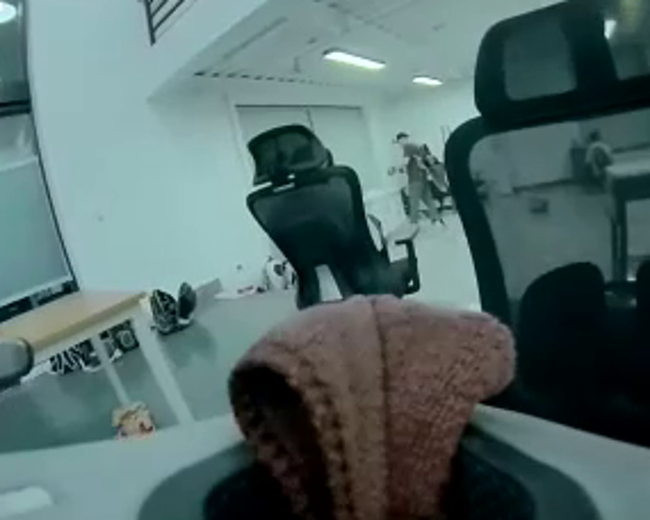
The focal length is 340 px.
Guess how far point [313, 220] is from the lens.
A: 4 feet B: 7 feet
A
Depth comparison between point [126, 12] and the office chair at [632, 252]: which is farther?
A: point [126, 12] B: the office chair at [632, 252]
A
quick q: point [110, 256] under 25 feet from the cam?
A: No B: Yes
B
